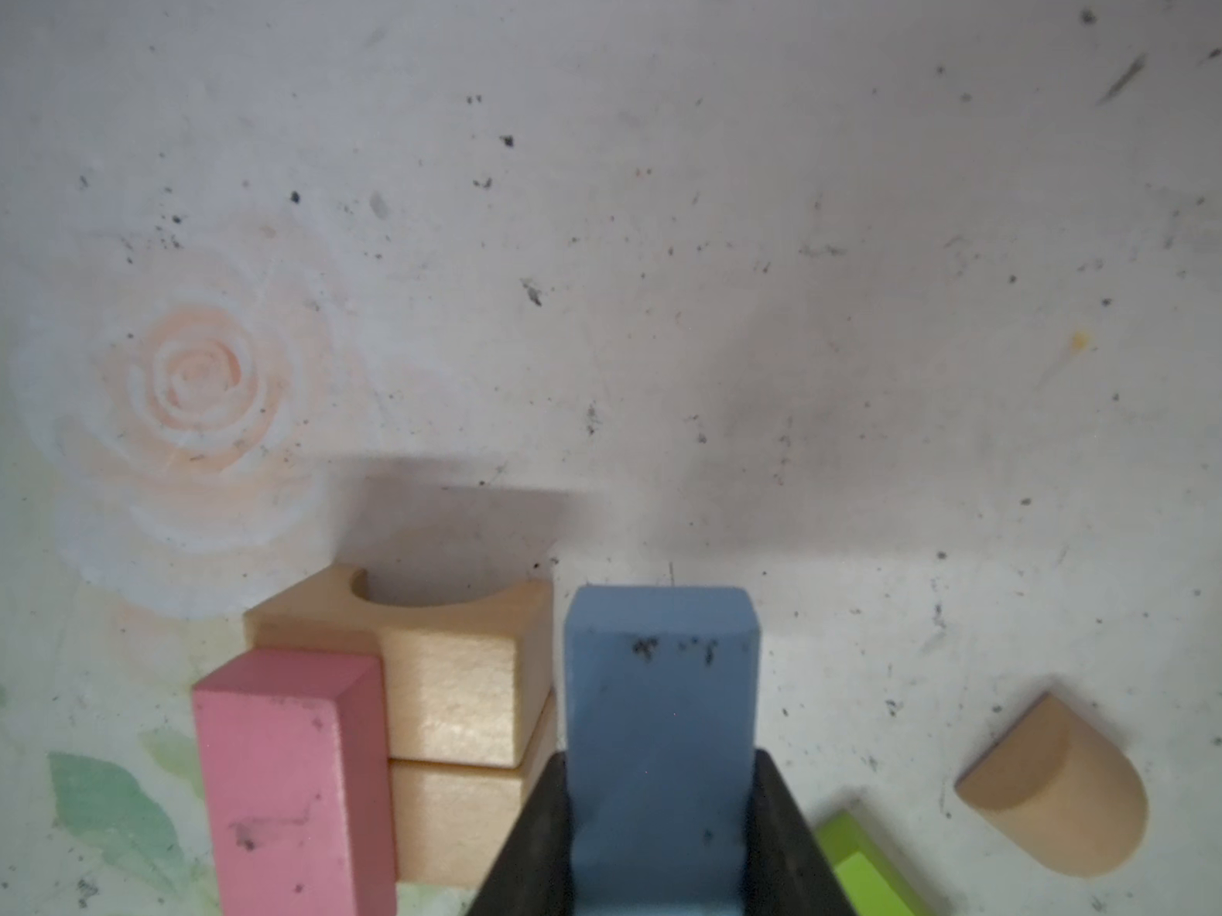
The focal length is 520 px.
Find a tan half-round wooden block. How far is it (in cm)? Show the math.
Position in the image: (1056, 789)
Opposite edges: (1020, 847), (1111, 741)
Apparent size = √((1111 − 1020)² + (847 − 741)²) = 140 px
Real size ≈ 3.4 cm
Distance from the camera = focal length × real size / apparent size = 520 × 3.4 / 140 = 12.6 cm
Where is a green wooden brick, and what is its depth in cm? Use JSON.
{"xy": [872, 869], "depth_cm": 13.4}
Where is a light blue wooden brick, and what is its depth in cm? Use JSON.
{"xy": [659, 698], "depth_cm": 7.7}
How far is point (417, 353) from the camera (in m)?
0.126
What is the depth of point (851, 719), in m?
0.140
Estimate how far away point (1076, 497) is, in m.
0.126
